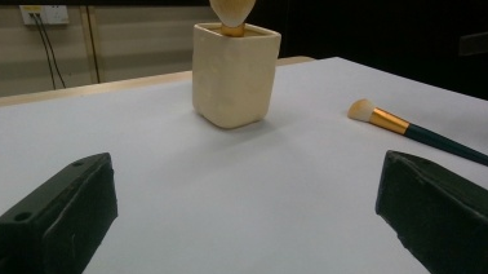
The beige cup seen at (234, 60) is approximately 9.5 centimetres in width.
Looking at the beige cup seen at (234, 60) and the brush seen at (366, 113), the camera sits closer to the beige cup.
